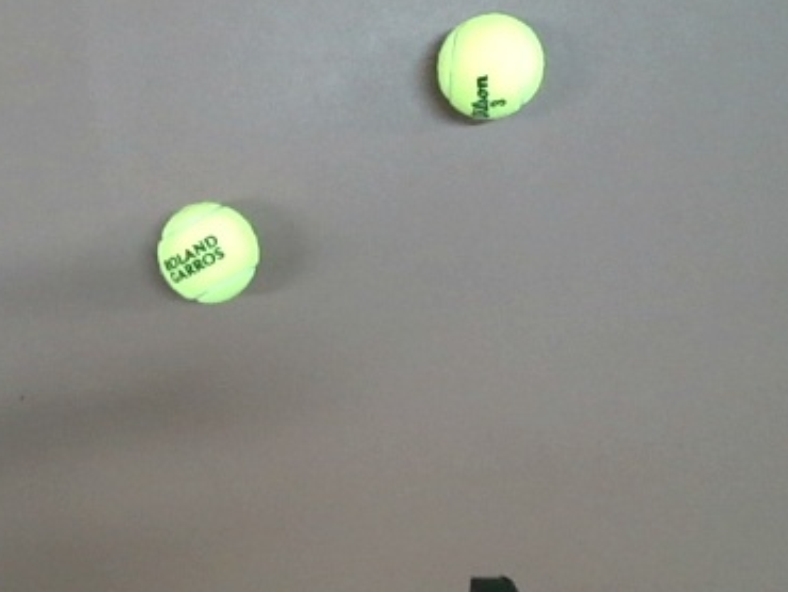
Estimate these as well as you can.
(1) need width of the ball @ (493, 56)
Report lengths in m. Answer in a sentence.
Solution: The estimated width of the ball @ (493, 56) is 0.066 metres.
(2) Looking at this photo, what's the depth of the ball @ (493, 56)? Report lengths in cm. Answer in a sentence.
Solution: The distance from the camera to the ball @ (493, 56) is 51.8 centimetres.
